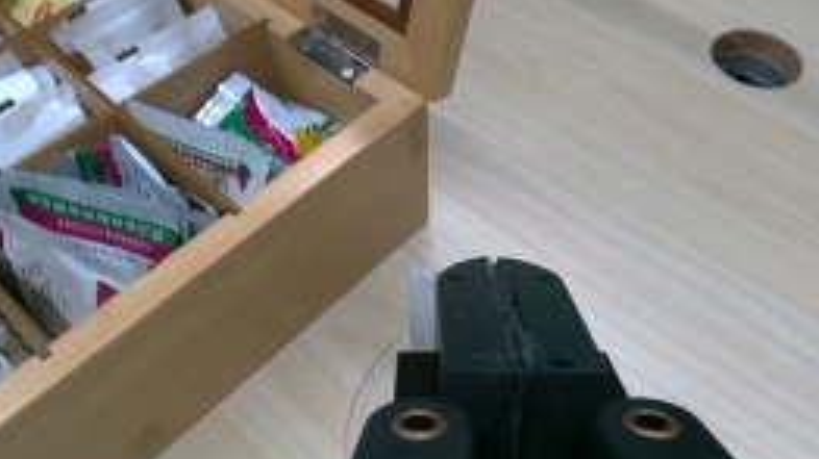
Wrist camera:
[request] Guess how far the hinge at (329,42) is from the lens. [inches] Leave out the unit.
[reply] 10.6
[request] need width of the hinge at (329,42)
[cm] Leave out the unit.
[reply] 1.9
